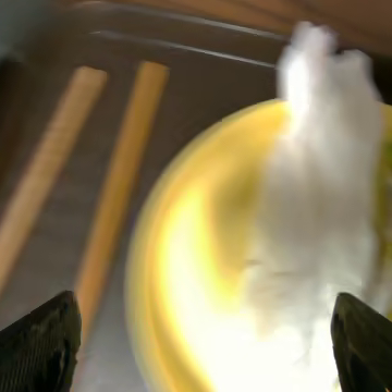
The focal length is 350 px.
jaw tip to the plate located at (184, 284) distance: 8.4 centimeters
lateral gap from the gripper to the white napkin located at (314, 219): right 5.5 centimeters
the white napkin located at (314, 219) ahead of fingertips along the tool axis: 8.3 centimeters
